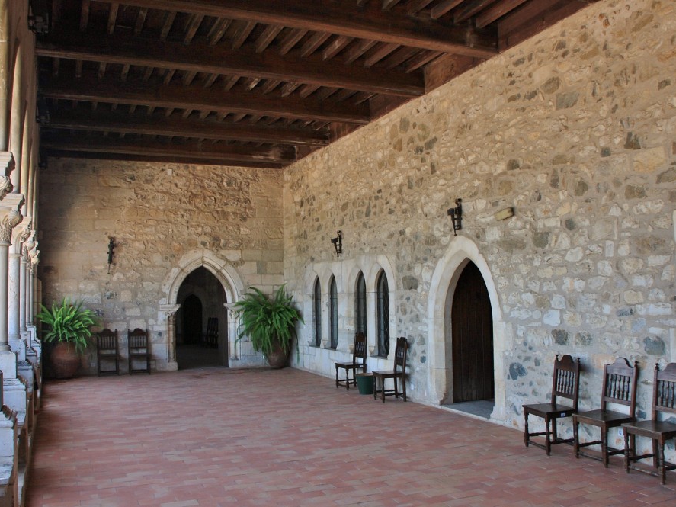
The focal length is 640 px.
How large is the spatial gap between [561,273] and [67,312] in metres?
7.95

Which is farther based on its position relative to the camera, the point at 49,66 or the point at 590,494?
the point at 49,66

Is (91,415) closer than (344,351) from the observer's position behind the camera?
Yes

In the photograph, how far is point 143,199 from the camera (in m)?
11.4

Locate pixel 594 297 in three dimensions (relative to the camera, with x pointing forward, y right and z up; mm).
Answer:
(5217, 2083, -359)

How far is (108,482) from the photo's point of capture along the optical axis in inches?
176

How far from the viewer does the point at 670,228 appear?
181 inches

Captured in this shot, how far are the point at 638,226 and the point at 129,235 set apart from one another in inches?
344

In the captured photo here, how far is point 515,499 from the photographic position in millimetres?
4031

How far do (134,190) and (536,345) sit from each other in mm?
7963

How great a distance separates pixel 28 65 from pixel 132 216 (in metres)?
6.14

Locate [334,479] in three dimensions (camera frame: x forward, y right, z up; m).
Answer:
(4.50, -0.03, -1.60)

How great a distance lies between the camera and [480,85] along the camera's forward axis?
6.62m

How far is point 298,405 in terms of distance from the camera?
7.55 metres

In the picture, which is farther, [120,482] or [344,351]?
[344,351]

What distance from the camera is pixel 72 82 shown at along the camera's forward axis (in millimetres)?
7271

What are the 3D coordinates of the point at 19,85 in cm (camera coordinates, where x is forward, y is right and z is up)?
(455, -231, 122)

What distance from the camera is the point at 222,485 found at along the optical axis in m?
4.39

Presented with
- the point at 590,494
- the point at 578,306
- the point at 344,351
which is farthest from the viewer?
the point at 344,351

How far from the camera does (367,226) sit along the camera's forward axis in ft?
29.5

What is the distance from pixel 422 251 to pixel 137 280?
5877 mm

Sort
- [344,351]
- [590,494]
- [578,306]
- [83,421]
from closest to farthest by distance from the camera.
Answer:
[590,494]
[578,306]
[83,421]
[344,351]

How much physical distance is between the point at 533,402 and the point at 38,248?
27.4 ft
